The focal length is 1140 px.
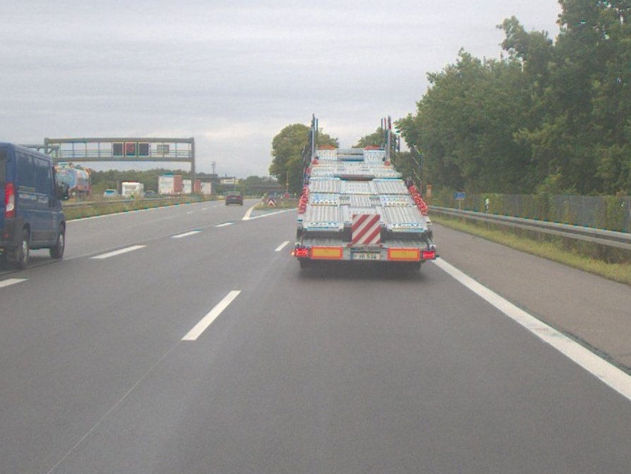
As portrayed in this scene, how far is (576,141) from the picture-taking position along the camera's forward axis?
149 feet

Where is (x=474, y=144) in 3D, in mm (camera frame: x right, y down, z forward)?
(10750, -5950, 76293)

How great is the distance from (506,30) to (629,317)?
31.8 metres

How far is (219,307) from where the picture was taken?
48.1 ft

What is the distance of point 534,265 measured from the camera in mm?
24191

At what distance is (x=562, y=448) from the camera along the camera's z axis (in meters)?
6.83

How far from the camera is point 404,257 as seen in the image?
19672 mm

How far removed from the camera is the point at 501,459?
6.50 meters

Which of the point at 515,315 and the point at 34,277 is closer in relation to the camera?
the point at 515,315

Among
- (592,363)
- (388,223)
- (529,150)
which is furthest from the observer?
(529,150)

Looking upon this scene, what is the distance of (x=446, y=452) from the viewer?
668 cm

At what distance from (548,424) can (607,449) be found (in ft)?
2.48

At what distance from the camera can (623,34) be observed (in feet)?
135

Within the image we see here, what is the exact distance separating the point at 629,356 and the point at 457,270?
1124cm

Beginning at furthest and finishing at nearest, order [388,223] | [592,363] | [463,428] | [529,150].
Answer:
1. [529,150]
2. [388,223]
3. [592,363]
4. [463,428]

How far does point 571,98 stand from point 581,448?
42.0m

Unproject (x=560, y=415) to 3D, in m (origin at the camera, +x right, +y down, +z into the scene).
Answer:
(1.70, 1.17, 7.90)

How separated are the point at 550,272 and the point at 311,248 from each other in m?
5.17

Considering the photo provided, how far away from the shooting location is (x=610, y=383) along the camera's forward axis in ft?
29.8

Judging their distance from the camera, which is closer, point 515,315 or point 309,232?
point 515,315

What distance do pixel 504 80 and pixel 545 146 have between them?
816 inches

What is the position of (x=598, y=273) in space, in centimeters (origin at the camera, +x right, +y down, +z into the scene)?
(544, 67, 2181)
